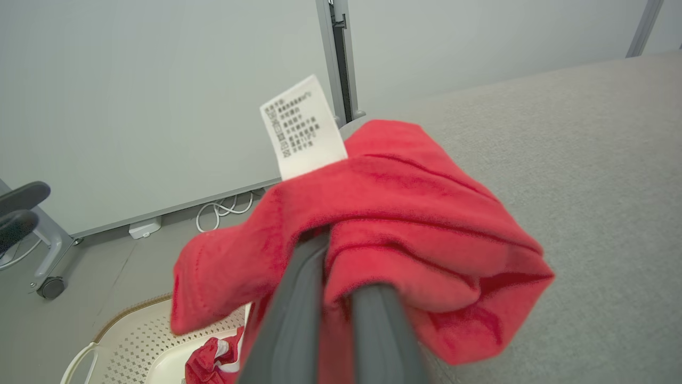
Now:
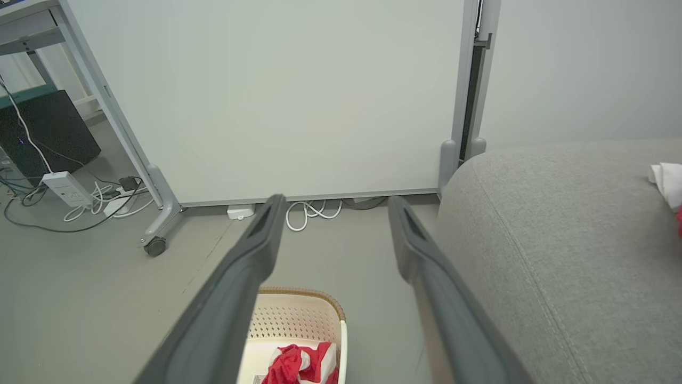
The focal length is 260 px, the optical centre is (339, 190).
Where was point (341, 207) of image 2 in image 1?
[252, 199]
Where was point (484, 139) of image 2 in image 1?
[363, 111]
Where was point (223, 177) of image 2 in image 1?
[113, 196]
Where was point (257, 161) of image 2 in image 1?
[147, 171]
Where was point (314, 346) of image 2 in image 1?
[234, 333]
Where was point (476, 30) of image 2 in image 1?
[331, 12]
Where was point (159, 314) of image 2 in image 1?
[70, 355]
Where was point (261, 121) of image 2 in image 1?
[139, 127]
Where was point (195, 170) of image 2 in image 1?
[78, 194]
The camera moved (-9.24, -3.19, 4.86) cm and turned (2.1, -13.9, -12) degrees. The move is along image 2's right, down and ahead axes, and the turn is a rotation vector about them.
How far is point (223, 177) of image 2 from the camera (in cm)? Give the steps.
Same point in image 1: (113, 196)
Lens distortion: too large to triangulate
Depth by eye ≈ 87.3 cm
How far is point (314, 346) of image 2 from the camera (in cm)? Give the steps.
Same point in image 1: (234, 333)
Lens distortion: small
Corrected for the turn = (234, 333) rotated by (-2.1, 13.9, 12) degrees = (274, 317)
Shift in x = 274 - 314 = -40 px
Pixels from centre = 274 - 339 = -65 px
Depth = (focal length * move right - pixels from centre * move ahead) / shift = (260 * (-9.24) - (-65) * 4.86) / (-40) = (-2402.4 - (-315.9)) / (-40) = -2086.5 / (-40) = 52.2 cm
